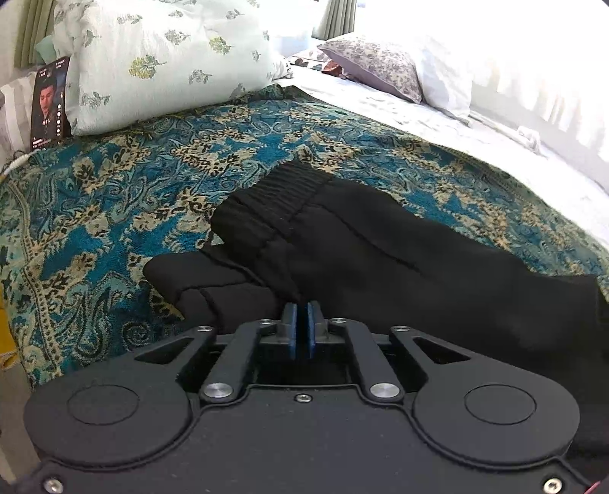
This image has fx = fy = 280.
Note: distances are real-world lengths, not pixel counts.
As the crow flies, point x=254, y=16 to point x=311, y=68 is 733 mm.
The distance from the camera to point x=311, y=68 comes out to 1119 mm.
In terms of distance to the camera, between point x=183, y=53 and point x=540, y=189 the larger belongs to point x=540, y=189.
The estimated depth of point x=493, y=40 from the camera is 957 mm.
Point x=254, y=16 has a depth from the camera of 463 mm.
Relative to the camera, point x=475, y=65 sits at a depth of 1095 mm.
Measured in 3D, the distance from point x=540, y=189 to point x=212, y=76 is 723 mm.
